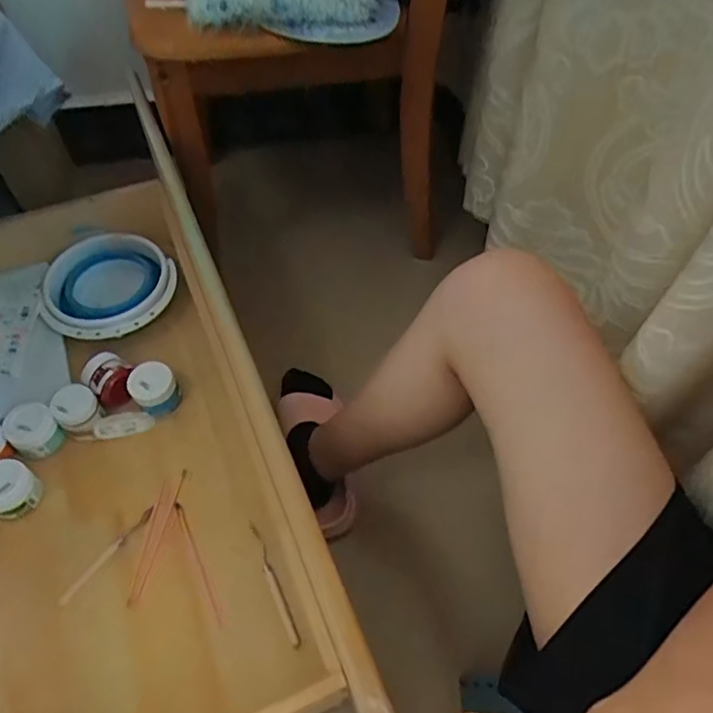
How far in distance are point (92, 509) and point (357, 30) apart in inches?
26.85

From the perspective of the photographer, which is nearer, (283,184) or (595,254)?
(595,254)

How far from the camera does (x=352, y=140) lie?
106.5 centimetres

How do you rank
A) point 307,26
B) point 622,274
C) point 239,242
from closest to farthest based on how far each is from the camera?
point 622,274, point 307,26, point 239,242

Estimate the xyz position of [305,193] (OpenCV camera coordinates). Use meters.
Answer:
(-0.111, -0.357, 1.259)

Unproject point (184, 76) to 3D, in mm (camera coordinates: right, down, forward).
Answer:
(-207, -337, 692)

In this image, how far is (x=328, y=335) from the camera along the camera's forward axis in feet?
4.481

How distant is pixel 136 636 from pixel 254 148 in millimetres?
931

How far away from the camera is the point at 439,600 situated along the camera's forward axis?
77.0 cm

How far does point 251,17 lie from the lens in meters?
0.658

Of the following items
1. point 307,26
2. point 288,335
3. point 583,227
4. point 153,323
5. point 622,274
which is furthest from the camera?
point 288,335

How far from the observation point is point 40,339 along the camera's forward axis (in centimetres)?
83.4

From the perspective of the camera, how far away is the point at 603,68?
1.782 feet

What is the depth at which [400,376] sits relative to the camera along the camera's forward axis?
1.901ft

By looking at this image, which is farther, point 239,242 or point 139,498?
point 239,242

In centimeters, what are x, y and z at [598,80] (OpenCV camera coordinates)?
(24.2, -27.6, 57.5)

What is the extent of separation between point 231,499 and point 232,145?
0.791 m

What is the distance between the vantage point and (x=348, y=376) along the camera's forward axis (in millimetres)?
1437

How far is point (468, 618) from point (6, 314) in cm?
78.7

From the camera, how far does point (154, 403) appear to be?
2.564ft

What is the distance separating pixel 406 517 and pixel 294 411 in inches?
8.61

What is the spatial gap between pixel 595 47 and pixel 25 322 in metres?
0.806

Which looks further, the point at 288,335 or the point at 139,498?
the point at 288,335
